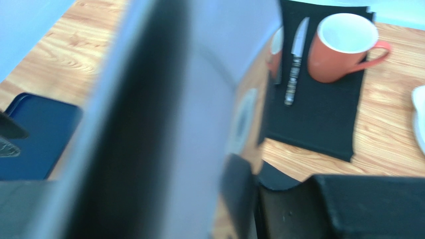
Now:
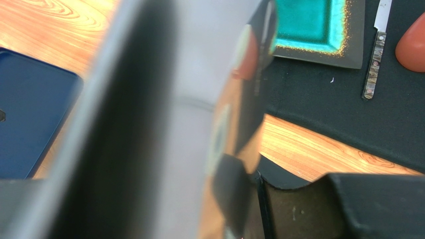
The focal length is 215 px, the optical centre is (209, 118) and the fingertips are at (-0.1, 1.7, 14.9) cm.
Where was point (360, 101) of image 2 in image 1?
[283, 107]
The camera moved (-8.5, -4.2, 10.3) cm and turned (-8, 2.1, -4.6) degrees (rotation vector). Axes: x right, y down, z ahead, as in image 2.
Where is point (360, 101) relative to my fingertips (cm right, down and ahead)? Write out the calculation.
Same point in image 1: (283, 107)
Lens distortion: small
With the camera's turn undone = (283, 107) rotated by (8, -2.1, 4.6) degrees = (277, 83)
Shift in x = 277 - 360 = -83 px
Pixels from centre = 277 - 209 = 68 px
Depth = (focal length × move right - pixels from centre × move ahead) / shift = (215 × (-8.5) - 68 × 10.3) / (-83) = (-1827.5 - 700.4) / (-83) = -2527.9 / (-83) = 30.5 cm
Right of the camera ≈ 21.7 cm
Down from the camera ≈ -2.5 cm
From the fingertips = (right, down, depth) - fingertips = (21.7, -2.5, 30.5) - (-0.1, 1.7, 14.9) = (21.8, -4.2, 15.6) cm
Between the fingers? no
